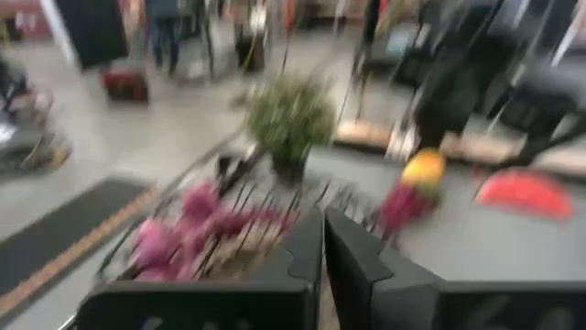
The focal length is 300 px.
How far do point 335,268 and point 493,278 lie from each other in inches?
16.82

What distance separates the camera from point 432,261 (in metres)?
0.43

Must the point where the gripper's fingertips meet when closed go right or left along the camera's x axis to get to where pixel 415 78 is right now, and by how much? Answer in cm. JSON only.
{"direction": "right", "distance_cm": 14.6}

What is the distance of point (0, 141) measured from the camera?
2.39 meters

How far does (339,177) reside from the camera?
619 mm

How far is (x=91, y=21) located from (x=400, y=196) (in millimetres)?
4254

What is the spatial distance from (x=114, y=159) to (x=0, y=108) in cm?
103.5

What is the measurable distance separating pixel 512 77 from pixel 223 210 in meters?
0.39

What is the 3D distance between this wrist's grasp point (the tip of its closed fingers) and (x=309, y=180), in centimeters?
50.3

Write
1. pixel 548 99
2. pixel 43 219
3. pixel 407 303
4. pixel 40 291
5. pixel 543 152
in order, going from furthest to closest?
1. pixel 43 219
2. pixel 40 291
3. pixel 543 152
4. pixel 548 99
5. pixel 407 303

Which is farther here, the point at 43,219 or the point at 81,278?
the point at 43,219

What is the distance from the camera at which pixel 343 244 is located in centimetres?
7.5

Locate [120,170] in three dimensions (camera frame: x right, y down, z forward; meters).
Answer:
(-1.306, 0.017, 2.198)

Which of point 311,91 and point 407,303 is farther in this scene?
point 311,91

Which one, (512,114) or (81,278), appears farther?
(81,278)

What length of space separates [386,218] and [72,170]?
2.51 meters

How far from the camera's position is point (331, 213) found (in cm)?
9.9

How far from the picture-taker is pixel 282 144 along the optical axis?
50.1 centimetres

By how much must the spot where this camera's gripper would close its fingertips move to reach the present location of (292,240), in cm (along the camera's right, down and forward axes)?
(-1.1, 0.0, -3.3)

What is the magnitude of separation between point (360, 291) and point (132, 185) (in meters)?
2.27

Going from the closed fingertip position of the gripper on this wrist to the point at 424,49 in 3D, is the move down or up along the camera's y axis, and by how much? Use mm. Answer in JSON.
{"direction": "up", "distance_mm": 167}

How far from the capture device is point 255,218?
1.303 ft

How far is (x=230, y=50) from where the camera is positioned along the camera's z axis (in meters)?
4.18

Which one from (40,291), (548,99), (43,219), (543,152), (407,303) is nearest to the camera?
(407,303)

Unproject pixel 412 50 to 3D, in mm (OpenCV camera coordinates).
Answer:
(148, -147, 372)

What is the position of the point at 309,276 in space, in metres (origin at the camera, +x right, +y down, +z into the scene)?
(0.003, 0.022, 0.060)

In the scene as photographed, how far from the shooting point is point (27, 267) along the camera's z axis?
56.99 inches
